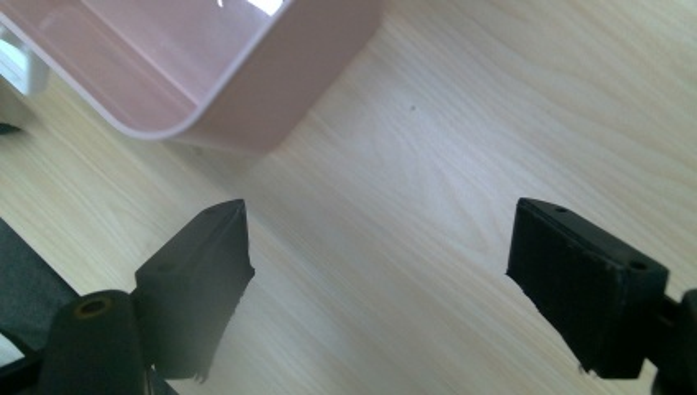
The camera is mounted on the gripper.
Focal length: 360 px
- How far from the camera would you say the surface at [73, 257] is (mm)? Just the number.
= 283
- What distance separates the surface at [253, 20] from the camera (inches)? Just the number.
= 10.3
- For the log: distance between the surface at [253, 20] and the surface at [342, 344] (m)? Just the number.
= 0.248
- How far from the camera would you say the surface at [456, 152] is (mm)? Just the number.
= 253
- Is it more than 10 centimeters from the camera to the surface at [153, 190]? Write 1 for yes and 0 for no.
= 1
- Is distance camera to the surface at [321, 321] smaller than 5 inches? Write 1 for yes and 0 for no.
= 0
